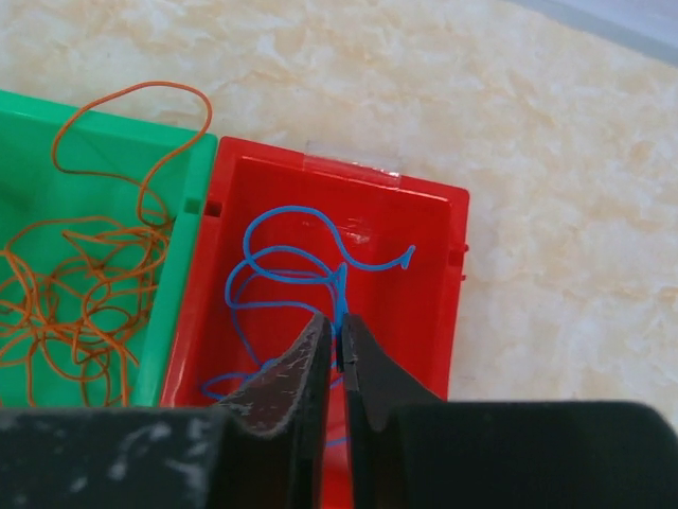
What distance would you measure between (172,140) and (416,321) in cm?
14.2

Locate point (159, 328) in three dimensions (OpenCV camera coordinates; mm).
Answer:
(-74, 30, 190)

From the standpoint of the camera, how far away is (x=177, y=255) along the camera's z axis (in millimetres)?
197

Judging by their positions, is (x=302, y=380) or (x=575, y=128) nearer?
(x=302, y=380)

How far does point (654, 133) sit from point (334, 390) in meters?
0.346

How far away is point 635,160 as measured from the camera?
323 mm

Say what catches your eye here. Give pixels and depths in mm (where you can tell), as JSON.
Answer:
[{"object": "blue cable", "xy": [289, 248]}, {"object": "red bin", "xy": [420, 306], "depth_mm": 226}]

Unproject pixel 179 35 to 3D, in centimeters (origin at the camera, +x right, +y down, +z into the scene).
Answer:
(-10.4, -14.2, 29.9)

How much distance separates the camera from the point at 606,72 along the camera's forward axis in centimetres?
33.4

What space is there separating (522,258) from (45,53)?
329 mm

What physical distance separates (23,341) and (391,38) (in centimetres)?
29.4

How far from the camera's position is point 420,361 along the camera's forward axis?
8.37 inches

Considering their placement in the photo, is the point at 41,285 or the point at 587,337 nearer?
the point at 41,285

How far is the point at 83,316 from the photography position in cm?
23.7

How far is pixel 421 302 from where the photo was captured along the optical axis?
22.7cm

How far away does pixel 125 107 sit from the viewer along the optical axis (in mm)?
286

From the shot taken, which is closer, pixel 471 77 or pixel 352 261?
pixel 352 261

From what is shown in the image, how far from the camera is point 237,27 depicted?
30.5cm
